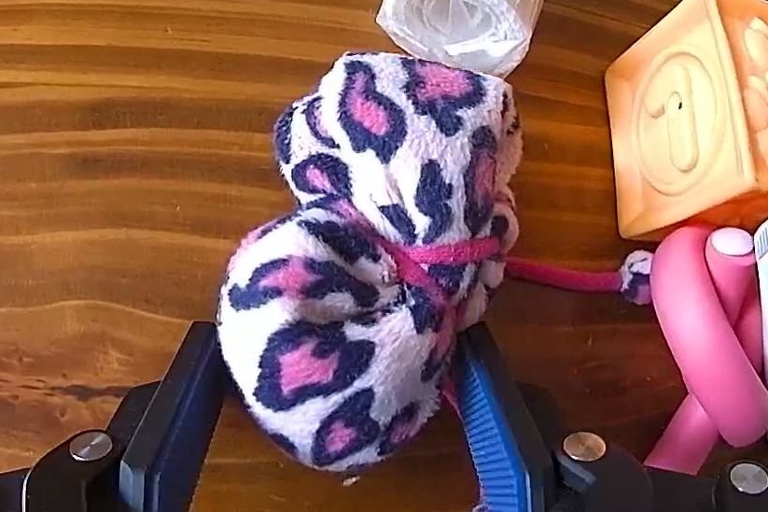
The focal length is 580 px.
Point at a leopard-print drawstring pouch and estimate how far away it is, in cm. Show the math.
Position in the image: (375, 241)
Edge pixels: (261, 225), (489, 301)
Span in the image = √((489 - 261)² + (301 - 225)²) = 240 px
True span ≈ 4.6 cm
Distance = focal length · true span / span in the image = 580 · 4.6 / 240 = 11.1 cm
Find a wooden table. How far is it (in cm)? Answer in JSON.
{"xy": [3, 91], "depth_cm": 13.5}
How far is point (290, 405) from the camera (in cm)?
9.3
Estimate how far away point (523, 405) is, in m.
0.087
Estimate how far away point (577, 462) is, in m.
0.073
